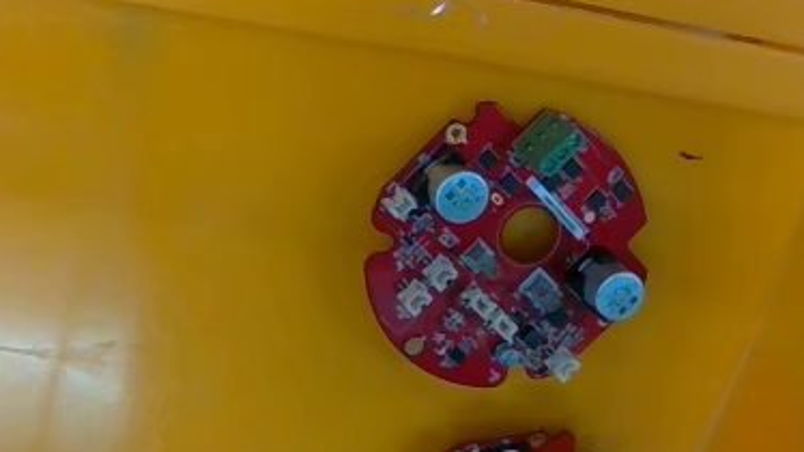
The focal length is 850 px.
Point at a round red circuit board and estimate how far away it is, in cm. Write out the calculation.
Position in the image: (446, 285)
Edges: (406, 354), (608, 145)
Apparent size = √((608 − 406)² + (354 − 145)²) = 291 px
Actual size ≈ 9.1 cm
Distance = focal length × actual size / apparent size = 850 × 9.1 / 291 = 26.6 cm
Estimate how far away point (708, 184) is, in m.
0.270
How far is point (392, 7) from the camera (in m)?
0.178
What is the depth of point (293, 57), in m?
0.248
